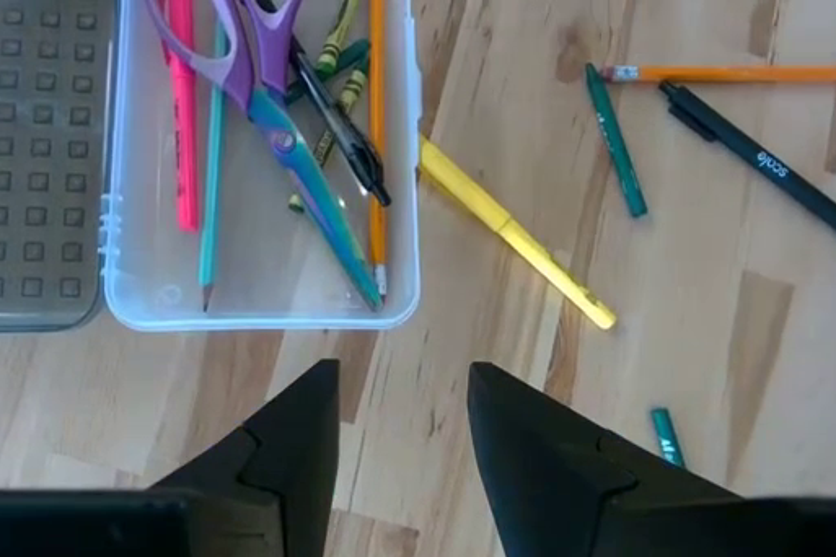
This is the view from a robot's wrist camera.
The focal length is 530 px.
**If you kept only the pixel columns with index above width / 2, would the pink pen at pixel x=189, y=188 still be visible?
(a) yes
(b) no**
b

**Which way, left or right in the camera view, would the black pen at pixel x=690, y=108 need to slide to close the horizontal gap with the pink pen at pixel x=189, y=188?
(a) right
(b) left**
b

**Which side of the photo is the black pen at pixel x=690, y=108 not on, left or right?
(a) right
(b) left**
b

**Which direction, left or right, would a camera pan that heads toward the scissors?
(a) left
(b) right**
a

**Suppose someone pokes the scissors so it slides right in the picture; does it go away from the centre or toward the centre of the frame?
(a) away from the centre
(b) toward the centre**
b

